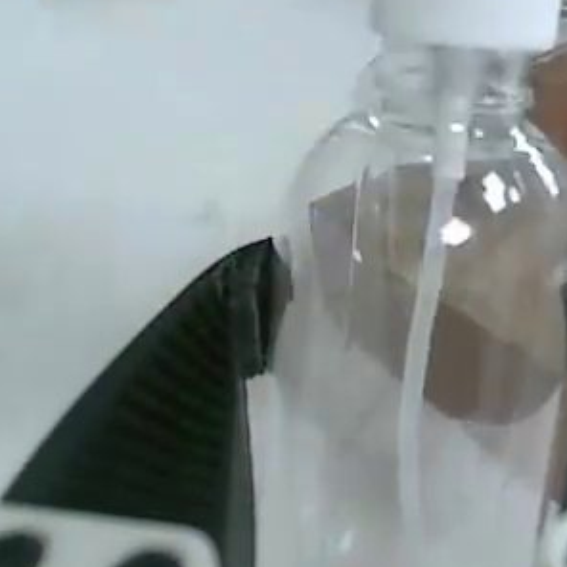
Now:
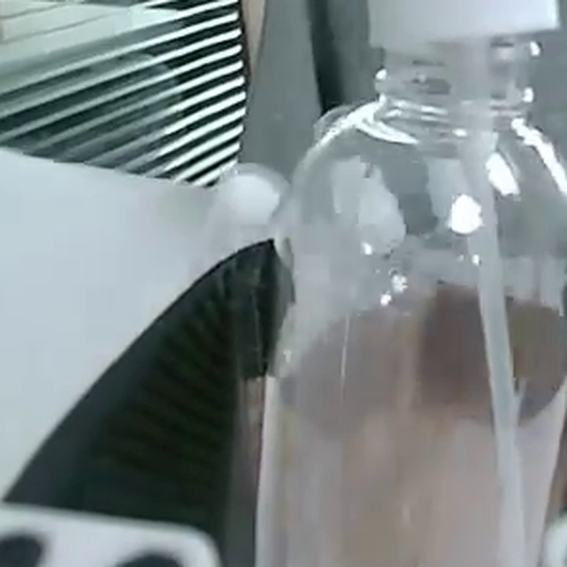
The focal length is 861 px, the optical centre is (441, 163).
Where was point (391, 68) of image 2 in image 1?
moved
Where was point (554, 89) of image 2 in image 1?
out of view
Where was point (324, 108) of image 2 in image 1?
out of view
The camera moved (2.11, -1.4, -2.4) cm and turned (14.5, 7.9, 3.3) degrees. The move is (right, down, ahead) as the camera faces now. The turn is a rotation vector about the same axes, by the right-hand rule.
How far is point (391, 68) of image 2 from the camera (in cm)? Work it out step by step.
Match in image 1: it moved, so can't triangulate
Depth by eye ≈ 10.8 cm
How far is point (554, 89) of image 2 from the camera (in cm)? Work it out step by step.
Match in image 1: out of view, so can't triangulate
Depth by eye ≈ 44.7 cm
